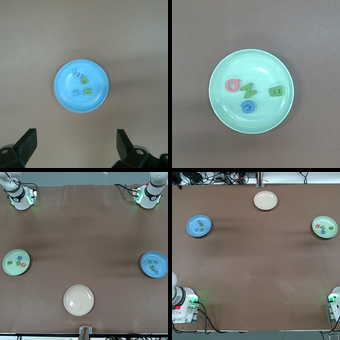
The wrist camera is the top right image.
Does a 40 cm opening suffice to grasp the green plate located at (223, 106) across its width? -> yes
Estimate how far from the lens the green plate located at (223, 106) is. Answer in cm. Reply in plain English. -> 59.1 cm, roughly.
